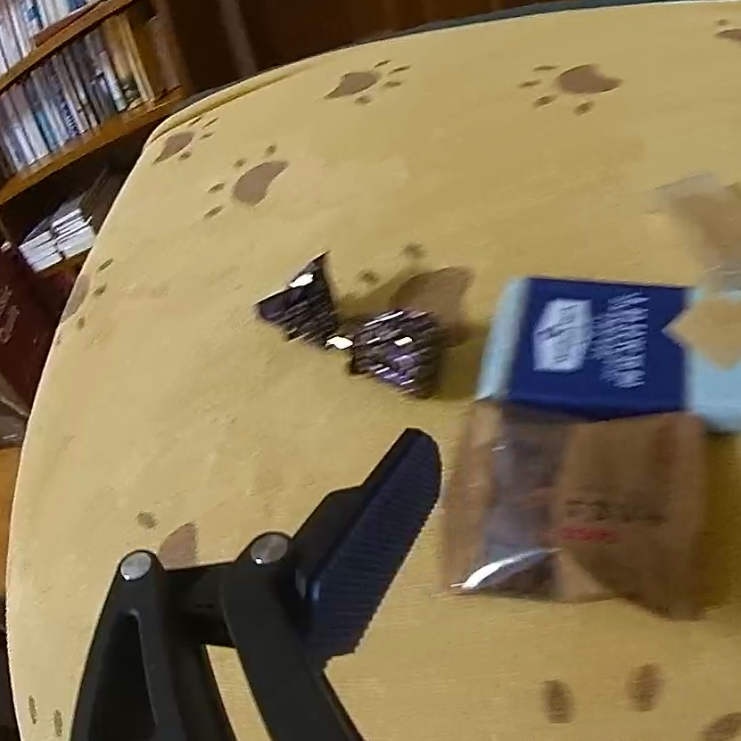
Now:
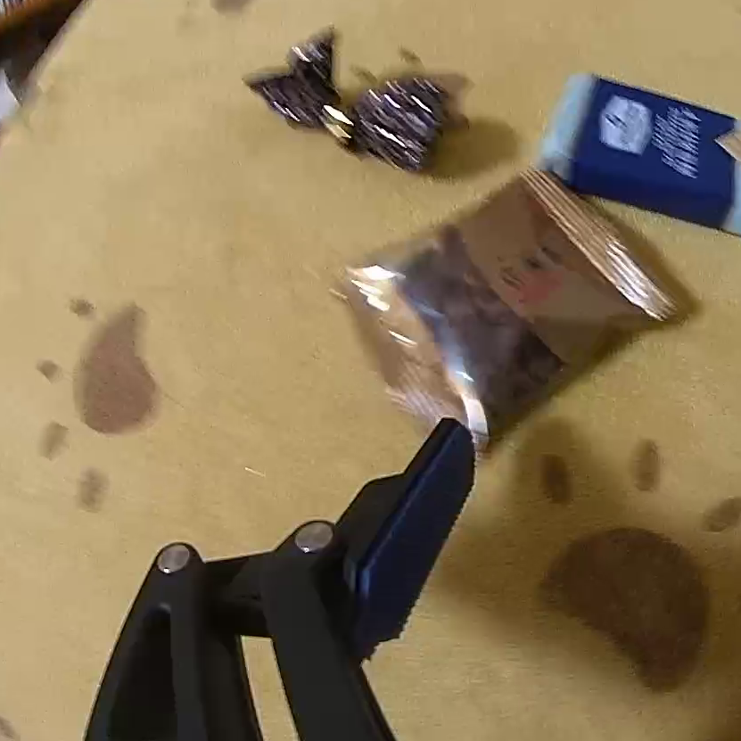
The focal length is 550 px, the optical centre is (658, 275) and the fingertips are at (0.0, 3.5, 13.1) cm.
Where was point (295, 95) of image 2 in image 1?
[301, 319]
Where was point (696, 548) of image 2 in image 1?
out of view
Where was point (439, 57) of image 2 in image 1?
[446, 245]
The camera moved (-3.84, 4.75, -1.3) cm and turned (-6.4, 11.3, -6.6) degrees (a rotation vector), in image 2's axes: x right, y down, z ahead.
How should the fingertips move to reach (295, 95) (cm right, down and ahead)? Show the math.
Match in image 1: (301, 319)
Lens distortion: noticeable, but triangulation still works here
With the camera's turn undone = (301, 319) rotated by (6.4, -11.3, 6.6) degrees = (121, 204)
Shift in x = 121 - 295 = -174 px
Pixels from centre = 121 - 658 = -537 px
Depth = (focal length * move right - pixels from centre * move ahead) / shift = (550 * (-3.84) - (-537) * (-1.3)) / (-174) = (-2112 - 698.1) / (-174) = -2810.1 / (-174) = 16.1 cm
Right of the camera ≈ -13.2 cm
Down from the camera ≈ -6.5 cm
Offset = (right, down, depth) - fingertips = (-13.2, -6.5, 16.1) - (0.0, 3.5, 13.1) = (-13.2, -10.0, 3.0) cm
Would the fingertips close on that exact spot? no
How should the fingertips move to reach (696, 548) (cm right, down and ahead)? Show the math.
Match in image 1: out of view, so can't triangulate
Estimated depth ≈ 13.3 cm
Right of the camera ≈ 1.0 cm
Down from the camera ≈ 7.3 cm
Offset = (right, down, depth) - fingertips = (1.0, 7.3, 13.3) - (0.0, 3.5, 13.1) = (1.0, 3.8, 0.2) cm
Would the fingertips close on that exact spot? no
